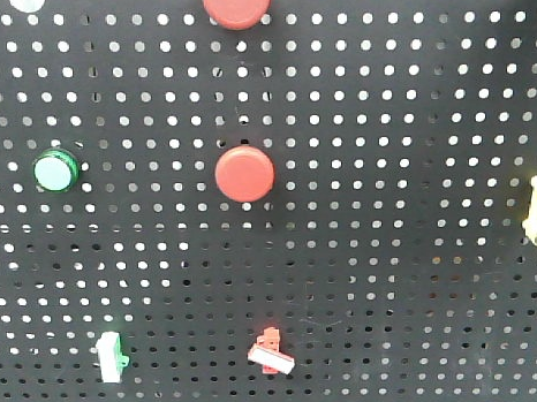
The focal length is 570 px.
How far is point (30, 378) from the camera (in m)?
0.47
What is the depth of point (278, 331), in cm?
45.3
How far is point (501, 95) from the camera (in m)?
0.38
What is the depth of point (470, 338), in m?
0.46
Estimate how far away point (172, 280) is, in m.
0.43
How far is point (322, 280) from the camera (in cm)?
43.5
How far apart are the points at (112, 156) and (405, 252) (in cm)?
22.1
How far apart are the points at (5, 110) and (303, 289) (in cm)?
24.4
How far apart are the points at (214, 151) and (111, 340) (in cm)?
17.6
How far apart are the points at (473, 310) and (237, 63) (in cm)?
26.2
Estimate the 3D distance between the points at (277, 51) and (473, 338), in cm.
27.4
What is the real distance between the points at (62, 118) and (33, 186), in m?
0.06
